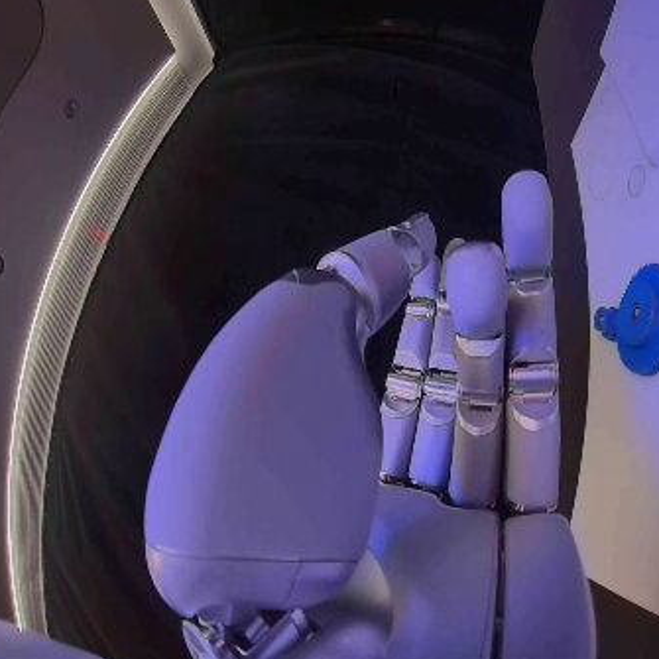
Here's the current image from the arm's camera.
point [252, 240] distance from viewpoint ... 789 mm
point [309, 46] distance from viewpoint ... 1009 mm
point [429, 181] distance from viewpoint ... 689 mm
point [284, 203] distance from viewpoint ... 793 mm
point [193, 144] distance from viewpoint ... 1018 mm
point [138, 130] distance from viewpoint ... 1016 mm
